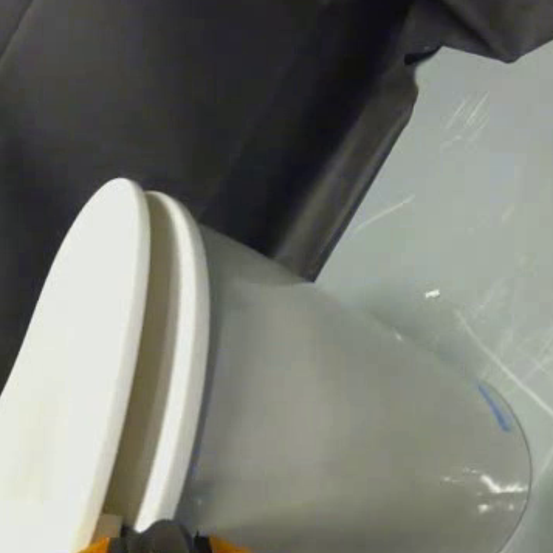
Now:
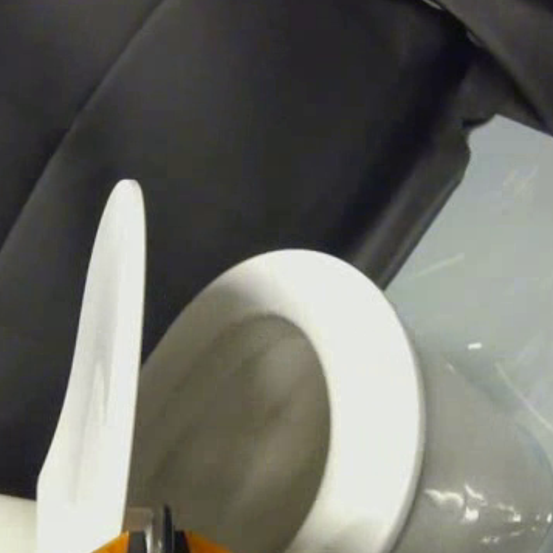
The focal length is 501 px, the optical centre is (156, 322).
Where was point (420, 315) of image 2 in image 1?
[375, 263]
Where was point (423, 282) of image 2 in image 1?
[375, 229]
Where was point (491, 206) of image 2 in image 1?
[448, 145]
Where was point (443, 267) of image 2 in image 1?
[394, 211]
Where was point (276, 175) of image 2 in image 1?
[196, 130]
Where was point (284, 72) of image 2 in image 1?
[192, 25]
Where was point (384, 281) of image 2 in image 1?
[338, 228]
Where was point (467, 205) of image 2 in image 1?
[415, 142]
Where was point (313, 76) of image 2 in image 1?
[225, 26]
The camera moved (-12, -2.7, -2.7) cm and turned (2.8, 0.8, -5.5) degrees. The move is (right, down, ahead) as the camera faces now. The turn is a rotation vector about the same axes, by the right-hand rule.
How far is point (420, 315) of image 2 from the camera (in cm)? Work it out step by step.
Same point in image 1: (375, 263)
Lens distortion: too large to triangulate
Depth ≈ 101.1 cm
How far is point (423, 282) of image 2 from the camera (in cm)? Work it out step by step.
Same point in image 1: (375, 229)
Lens distortion: too large to triangulate
Depth ≈ 104.6 cm
